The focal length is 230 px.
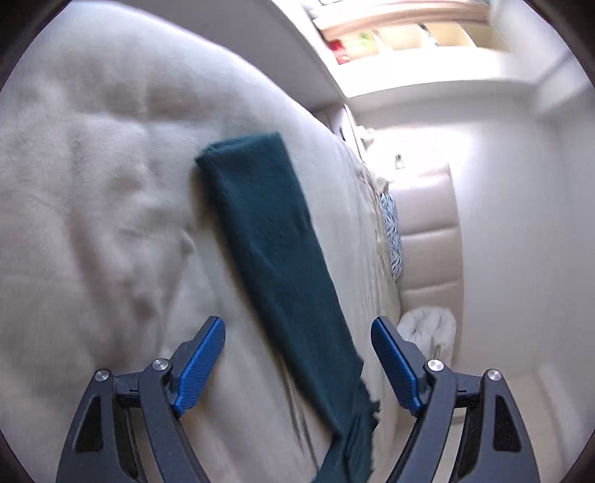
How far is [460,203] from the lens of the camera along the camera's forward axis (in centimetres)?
167.9

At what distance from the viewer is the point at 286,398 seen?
161 millimetres

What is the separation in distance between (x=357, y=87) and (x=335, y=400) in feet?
7.066

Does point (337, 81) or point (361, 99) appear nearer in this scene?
point (337, 81)

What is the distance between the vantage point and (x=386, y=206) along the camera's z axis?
4.941 ft

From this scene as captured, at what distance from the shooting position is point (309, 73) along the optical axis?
41.42 inches

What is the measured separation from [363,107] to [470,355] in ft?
8.669

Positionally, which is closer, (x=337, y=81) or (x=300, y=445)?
(x=300, y=445)

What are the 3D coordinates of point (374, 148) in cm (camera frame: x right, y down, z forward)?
(75.3, -102.4, 192.4)

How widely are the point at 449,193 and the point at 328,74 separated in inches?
55.59

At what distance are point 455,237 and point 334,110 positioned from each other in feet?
4.847

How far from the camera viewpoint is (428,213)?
1.717 meters

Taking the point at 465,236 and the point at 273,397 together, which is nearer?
the point at 273,397

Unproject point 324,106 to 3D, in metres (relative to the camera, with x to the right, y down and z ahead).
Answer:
(0.216, -1.147, 1.479)

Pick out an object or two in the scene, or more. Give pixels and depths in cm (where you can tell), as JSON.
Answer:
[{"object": "zebra-striped pillow", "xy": [391, 230], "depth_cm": 148.2}, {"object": "beige bed", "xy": [93, 186]}, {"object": "bundled white duvet", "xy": [428, 331], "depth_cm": 125.6}, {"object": "padded headboard", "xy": [428, 253], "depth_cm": 163.6}]

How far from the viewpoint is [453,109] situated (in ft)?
5.061

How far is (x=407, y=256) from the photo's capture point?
1.677 metres

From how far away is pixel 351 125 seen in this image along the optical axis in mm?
1510
